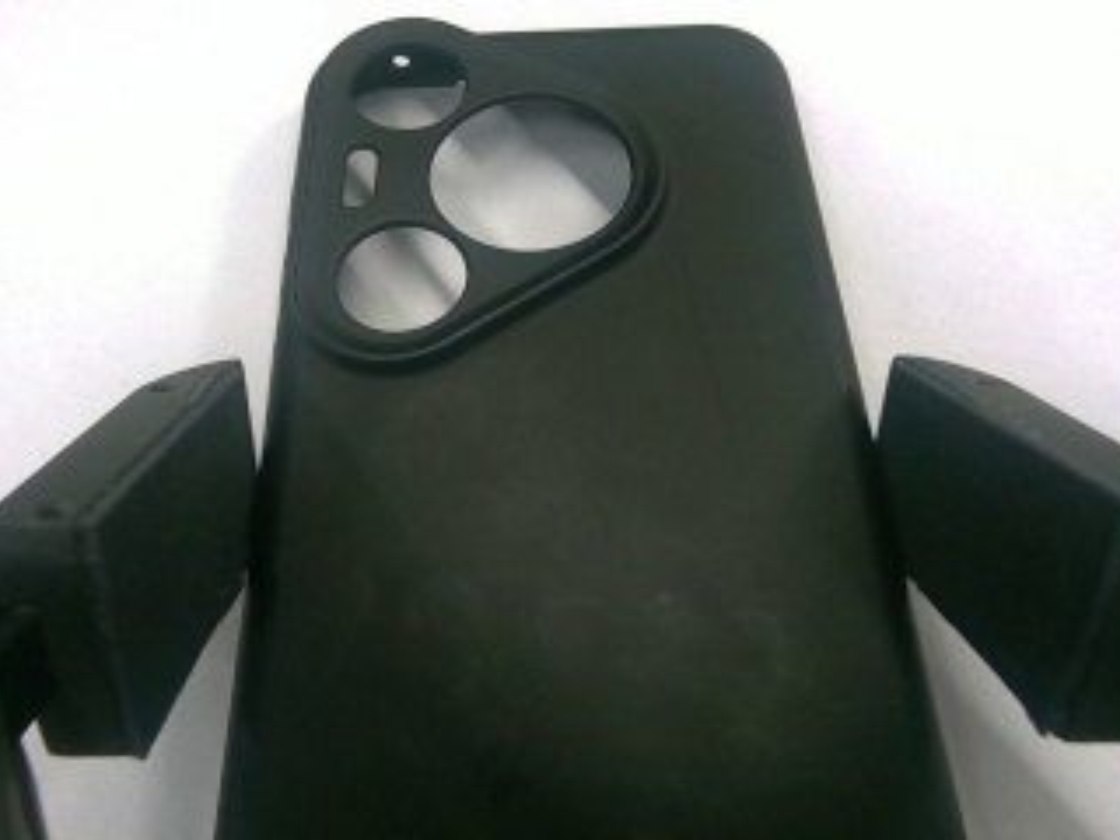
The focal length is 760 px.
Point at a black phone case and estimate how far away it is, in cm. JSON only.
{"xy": [579, 645], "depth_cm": 7.6}
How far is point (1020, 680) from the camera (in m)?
0.069
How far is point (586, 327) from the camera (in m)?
0.101
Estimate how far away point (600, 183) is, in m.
0.121
